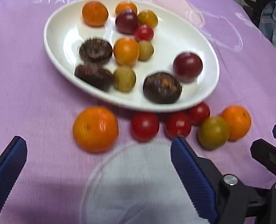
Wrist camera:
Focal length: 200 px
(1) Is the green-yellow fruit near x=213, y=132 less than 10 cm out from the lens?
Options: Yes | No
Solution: No
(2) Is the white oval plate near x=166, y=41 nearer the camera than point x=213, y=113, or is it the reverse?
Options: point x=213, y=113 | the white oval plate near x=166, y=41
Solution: point x=213, y=113
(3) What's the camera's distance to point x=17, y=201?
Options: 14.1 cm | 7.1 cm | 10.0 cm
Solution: 14.1 cm
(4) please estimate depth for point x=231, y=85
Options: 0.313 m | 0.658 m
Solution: 0.313 m
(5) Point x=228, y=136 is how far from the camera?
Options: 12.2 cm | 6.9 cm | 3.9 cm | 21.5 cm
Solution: 21.5 cm
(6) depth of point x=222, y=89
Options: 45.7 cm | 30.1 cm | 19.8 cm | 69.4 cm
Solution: 30.1 cm
